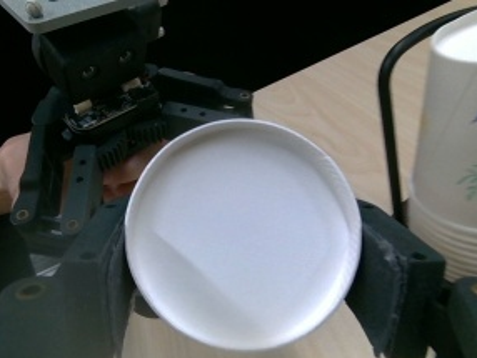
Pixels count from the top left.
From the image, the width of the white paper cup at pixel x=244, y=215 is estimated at 5 cm.
